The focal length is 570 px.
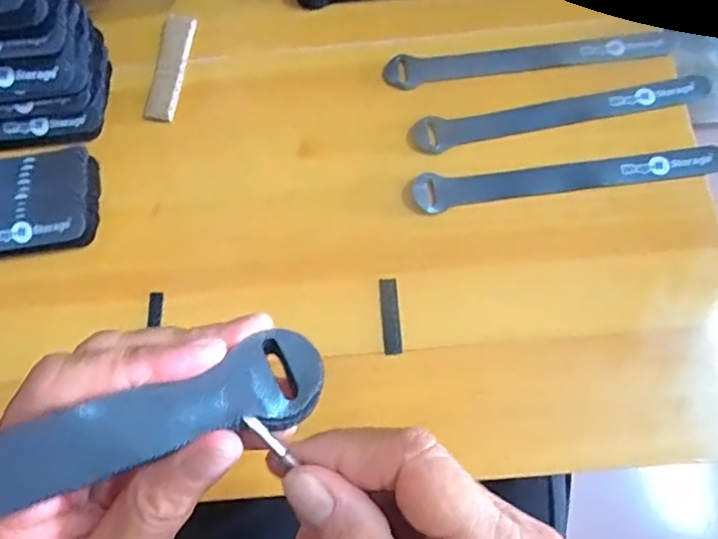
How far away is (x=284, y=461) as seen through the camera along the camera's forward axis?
0.165 m

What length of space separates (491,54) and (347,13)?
0.111m

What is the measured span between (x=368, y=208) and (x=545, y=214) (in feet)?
0.372

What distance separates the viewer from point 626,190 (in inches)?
14.25

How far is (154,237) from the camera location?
37.8cm

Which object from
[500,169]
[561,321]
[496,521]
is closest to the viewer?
[496,521]

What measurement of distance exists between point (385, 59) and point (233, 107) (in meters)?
0.114

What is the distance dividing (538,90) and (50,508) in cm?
37.0

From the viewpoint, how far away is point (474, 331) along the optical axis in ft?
1.115

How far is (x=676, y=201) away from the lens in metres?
0.356

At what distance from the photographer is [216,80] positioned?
0.404 m

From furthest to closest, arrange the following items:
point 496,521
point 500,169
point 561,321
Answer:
point 500,169, point 561,321, point 496,521

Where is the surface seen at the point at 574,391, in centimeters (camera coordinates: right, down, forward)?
(12.3, 7.0, 32.4)

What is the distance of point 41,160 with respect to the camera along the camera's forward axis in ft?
1.256

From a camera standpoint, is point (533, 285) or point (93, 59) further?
point (93, 59)

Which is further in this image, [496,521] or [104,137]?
[104,137]

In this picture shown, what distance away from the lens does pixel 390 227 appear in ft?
1.194

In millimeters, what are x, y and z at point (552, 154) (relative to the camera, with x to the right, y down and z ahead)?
(129, -76, 378)

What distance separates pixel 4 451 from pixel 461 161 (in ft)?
1.002

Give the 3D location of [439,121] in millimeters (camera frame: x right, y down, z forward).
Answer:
(54, -100, 382)

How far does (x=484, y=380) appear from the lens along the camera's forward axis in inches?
12.95

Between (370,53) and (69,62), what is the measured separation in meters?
0.198
